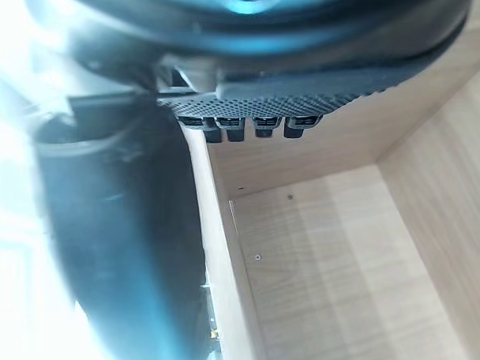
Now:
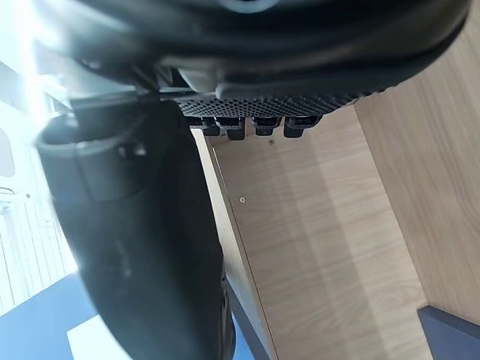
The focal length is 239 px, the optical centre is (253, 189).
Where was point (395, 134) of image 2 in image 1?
[425, 193]
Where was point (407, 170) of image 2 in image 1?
[444, 233]
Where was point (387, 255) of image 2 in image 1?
[428, 334]
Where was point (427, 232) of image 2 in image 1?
[475, 308]
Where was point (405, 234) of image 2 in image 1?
[448, 309]
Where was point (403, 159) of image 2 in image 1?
[438, 220]
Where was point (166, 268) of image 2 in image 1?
on the gripper
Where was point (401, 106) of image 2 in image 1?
[429, 165]
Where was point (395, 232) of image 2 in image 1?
[435, 305]
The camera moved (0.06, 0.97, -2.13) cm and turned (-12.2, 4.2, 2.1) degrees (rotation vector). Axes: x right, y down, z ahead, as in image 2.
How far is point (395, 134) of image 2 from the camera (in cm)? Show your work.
Same point in image 1: (425, 193)
Lens distortion: small
Without the rotation = (425, 193) rotated by (12.2, -4.2, -2.1) degrees = (402, 137)
Parallax in x = 402 − 395 = 7 px, too small to triangulate
Depth ≈ 46.4 cm
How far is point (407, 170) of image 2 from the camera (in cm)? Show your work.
Same point in image 1: (444, 233)
Lens distortion: small
Without the rotation = (444, 233) rotated by (12.2, -4.2, -2.1) degrees = (415, 174)
Parallax in x = 415 − 407 = 8 px, too small to triangulate
Depth ≈ 45.3 cm
